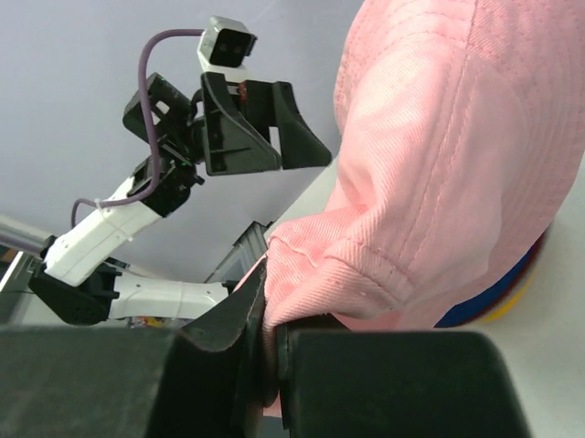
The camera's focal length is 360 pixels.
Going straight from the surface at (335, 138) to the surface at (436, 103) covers 0.81 m.
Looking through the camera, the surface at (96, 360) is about 0.03 m away.
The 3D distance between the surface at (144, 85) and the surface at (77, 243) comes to 0.25 m.
